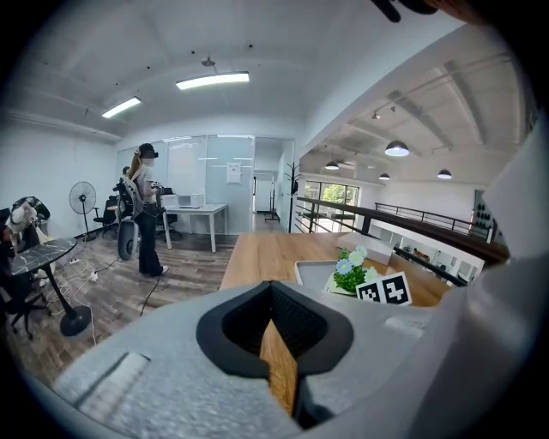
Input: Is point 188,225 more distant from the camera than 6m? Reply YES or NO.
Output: NO
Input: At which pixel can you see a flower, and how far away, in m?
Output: 347,267, 0.29m
